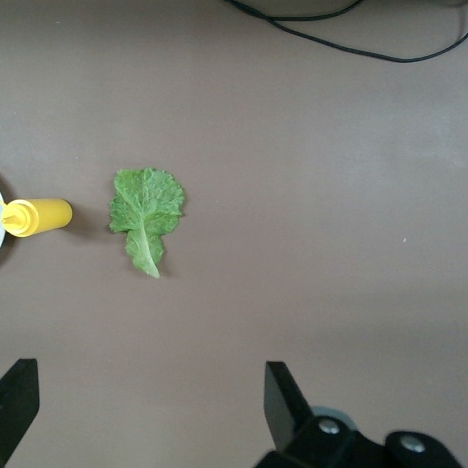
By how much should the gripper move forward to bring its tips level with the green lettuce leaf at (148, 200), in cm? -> 44.5 centimeters
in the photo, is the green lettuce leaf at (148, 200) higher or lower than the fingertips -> higher
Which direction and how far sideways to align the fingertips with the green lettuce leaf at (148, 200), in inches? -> 1.4 inches to the left
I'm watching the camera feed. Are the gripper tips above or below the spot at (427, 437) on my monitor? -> above
